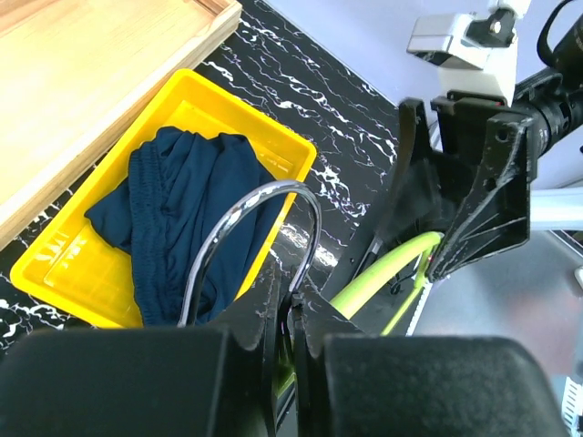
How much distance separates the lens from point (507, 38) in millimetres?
219

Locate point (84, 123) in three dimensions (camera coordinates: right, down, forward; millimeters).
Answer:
(-307, -145, 517)

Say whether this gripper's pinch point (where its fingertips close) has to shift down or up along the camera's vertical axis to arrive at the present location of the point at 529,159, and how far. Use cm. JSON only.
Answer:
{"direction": "up", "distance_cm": 5.9}

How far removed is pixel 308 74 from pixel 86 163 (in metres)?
0.434

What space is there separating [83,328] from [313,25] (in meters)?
0.685

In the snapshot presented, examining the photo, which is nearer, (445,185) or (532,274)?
(445,185)

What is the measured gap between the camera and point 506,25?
0.215m

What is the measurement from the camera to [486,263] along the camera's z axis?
0.696 m

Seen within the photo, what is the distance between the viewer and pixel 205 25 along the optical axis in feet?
2.112

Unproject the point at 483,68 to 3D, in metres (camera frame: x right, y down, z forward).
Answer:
(0.123, -0.099, 0.227)

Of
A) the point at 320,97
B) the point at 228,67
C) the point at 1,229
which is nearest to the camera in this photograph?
the point at 1,229

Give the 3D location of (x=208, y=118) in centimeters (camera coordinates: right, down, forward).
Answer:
(-14.0, -17.1, 58.8)

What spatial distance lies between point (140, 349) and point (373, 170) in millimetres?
674

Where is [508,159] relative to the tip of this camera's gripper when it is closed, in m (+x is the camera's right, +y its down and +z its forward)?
(0.138, -0.059, 0.073)

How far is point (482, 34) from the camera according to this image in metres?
0.215

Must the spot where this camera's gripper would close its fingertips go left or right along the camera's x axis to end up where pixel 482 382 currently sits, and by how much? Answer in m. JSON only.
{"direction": "right", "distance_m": 0.019}

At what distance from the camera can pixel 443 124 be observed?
28.5 cm

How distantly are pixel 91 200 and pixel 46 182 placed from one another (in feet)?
0.177

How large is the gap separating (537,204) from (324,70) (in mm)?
455

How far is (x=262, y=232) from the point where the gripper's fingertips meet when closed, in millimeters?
345

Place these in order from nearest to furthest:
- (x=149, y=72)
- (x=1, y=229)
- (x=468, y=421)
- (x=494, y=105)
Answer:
1. (x=468, y=421)
2. (x=494, y=105)
3. (x=1, y=229)
4. (x=149, y=72)

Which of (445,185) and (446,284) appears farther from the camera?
(446,284)

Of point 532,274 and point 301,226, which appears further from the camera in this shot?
point 532,274

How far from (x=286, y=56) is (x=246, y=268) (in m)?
0.448

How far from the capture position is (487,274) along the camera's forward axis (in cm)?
68.8

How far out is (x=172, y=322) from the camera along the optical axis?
420 millimetres

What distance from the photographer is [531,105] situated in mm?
262
